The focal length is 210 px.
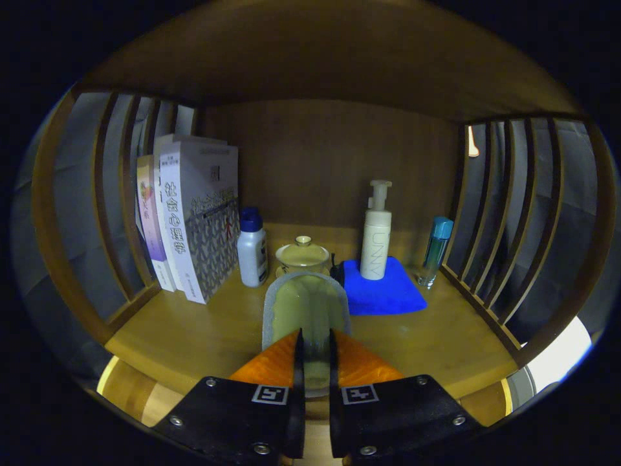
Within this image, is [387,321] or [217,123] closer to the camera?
[387,321]

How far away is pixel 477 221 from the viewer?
274 millimetres

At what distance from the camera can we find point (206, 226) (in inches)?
10.53

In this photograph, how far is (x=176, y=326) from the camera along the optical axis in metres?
0.210

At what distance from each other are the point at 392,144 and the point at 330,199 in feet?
0.550

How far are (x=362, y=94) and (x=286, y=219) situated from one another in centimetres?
29.8

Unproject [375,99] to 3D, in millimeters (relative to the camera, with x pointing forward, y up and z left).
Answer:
(287, 269, -111)

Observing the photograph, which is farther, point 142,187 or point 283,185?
point 283,185

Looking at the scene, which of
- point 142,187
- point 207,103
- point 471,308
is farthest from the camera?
point 207,103

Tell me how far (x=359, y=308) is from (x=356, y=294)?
2.5 centimetres

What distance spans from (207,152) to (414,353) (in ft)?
1.284

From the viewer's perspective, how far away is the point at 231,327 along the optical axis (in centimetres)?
22.7

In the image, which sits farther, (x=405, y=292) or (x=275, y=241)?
(x=275, y=241)

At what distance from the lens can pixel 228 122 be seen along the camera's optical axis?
335mm

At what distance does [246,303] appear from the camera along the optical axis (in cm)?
28.0

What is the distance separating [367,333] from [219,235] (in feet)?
0.873

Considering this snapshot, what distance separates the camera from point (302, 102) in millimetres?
317

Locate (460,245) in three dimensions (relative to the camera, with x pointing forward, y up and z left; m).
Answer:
(0.336, -0.025, -0.290)

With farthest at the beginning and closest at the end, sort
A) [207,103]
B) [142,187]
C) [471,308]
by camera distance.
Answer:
[207,103] → [471,308] → [142,187]

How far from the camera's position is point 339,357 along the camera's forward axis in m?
0.096

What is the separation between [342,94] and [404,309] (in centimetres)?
40.3

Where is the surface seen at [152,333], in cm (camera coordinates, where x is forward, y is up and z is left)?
(18.4, -14.5, 20.6)

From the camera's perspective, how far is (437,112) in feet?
0.897
